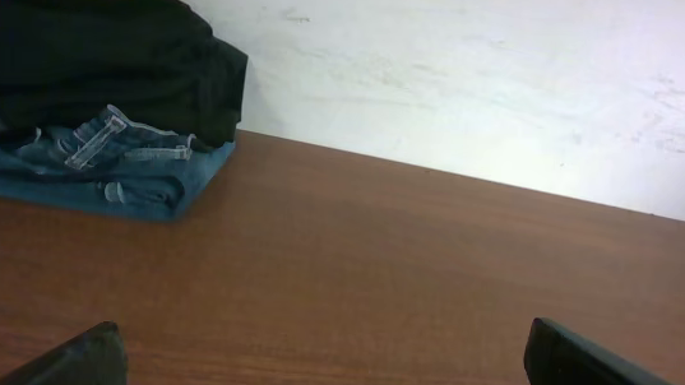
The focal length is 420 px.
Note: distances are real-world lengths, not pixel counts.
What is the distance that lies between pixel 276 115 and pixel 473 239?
324mm

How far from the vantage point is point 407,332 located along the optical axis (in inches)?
13.48

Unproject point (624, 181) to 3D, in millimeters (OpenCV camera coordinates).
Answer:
(456, -18, 681)

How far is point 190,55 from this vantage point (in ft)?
1.335

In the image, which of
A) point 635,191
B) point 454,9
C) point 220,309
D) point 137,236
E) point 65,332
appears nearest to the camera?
point 65,332

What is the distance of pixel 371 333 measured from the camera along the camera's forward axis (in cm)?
33.3

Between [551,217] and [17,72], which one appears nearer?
[17,72]

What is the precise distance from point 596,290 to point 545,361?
454mm

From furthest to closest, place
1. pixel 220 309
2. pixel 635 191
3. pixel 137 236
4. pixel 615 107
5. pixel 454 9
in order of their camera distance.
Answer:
pixel 635 191 > pixel 615 107 > pixel 454 9 > pixel 137 236 > pixel 220 309

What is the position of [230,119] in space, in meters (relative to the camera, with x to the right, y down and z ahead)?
(-0.132, -0.086, 0.482)

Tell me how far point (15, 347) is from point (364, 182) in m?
0.404

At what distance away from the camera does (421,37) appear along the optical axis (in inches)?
22.13

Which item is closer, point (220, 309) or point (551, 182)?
point (220, 309)

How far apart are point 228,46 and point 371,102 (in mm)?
211

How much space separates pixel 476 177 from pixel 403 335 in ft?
1.291

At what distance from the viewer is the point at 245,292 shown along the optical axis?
0.336m

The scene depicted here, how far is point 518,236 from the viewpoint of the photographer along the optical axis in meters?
0.532

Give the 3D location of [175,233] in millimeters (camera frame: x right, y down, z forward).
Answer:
(-155, 38, 377)

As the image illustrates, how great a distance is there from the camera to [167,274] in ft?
1.086

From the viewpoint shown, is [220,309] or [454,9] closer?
[220,309]

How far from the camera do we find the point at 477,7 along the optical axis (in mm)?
546

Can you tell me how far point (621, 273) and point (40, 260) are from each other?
616 mm

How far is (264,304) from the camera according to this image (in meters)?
0.331
